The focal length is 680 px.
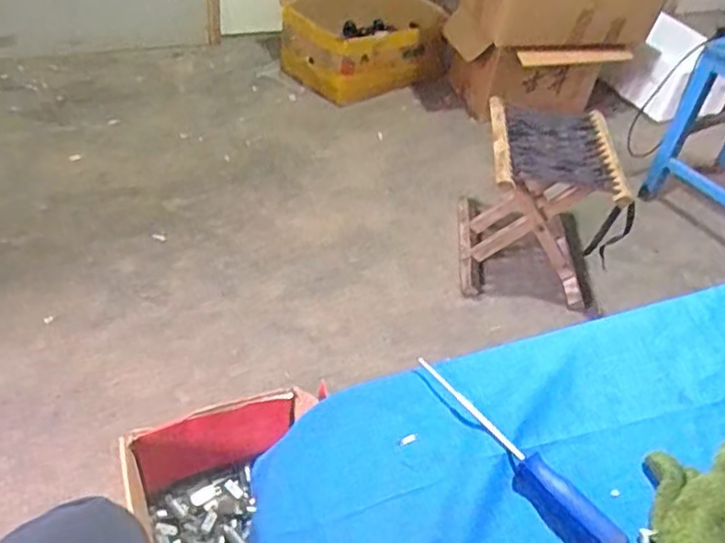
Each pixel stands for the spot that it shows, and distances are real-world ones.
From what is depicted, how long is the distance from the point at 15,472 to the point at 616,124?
6.310 feet

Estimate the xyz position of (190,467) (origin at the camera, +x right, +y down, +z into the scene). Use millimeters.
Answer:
(-253, 288, 1001)

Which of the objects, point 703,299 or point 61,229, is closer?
point 703,299

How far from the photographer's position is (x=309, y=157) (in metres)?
1.796

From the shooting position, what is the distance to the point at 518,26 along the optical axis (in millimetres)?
1810

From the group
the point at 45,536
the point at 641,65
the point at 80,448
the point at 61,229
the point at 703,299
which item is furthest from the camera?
the point at 641,65

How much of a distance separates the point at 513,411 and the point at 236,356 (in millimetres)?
885

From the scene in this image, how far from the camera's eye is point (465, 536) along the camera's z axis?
401 millimetres

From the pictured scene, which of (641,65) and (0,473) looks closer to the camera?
(0,473)

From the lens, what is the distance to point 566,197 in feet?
4.625

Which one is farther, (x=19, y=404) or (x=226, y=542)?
(x=19, y=404)

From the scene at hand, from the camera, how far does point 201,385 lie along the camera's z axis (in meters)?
1.226

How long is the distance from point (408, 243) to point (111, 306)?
0.665 metres

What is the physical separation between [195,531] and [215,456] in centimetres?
11.3

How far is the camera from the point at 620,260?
5.819 feet

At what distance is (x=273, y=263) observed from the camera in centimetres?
149.0

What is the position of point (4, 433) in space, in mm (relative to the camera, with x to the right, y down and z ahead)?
(-581, 263, 1104)

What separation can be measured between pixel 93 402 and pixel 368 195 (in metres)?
0.836

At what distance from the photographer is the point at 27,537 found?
0.528 meters

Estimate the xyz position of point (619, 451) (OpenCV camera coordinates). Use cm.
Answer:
(17.4, 12.2, 46.1)

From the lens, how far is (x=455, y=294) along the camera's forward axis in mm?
1463

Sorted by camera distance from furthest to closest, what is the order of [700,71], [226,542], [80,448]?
[700,71] > [80,448] > [226,542]

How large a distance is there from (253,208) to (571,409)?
121.8 centimetres
